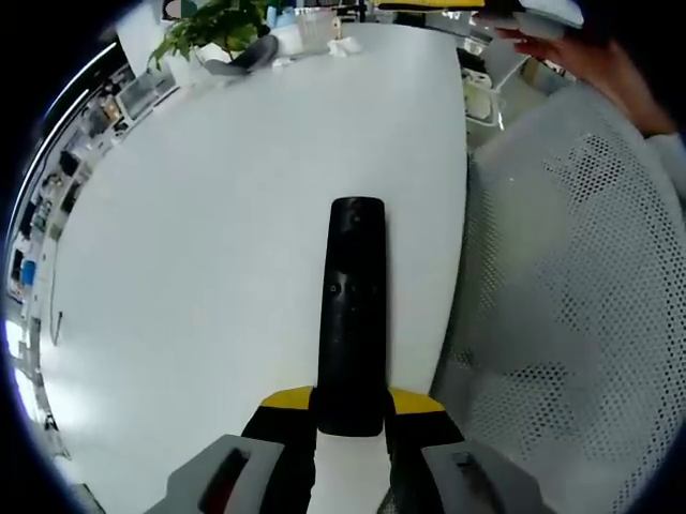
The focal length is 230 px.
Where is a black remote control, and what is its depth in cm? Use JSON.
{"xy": [351, 393], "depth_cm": 10.3}
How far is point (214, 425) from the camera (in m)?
0.112
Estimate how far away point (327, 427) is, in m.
0.098
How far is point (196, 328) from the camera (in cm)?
13.7
